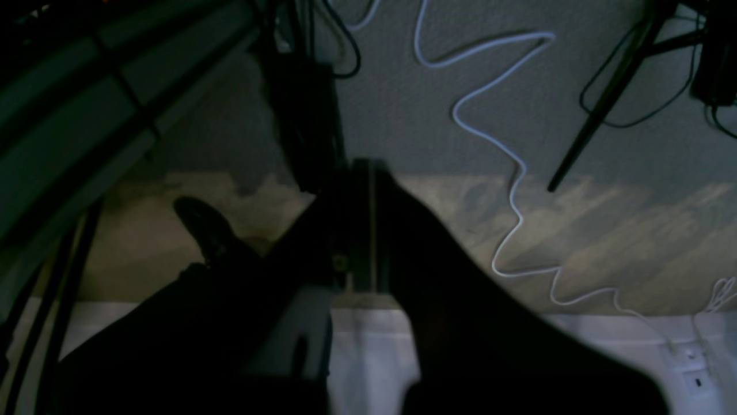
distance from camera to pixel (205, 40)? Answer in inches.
9.5 inches
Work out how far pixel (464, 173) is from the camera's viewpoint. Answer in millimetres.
723 millimetres
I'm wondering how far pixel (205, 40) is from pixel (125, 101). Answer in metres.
0.106 metres
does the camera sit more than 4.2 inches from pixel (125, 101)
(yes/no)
Yes
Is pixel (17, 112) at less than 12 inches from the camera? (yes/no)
Yes
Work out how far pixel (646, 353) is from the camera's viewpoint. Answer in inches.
45.2 inches
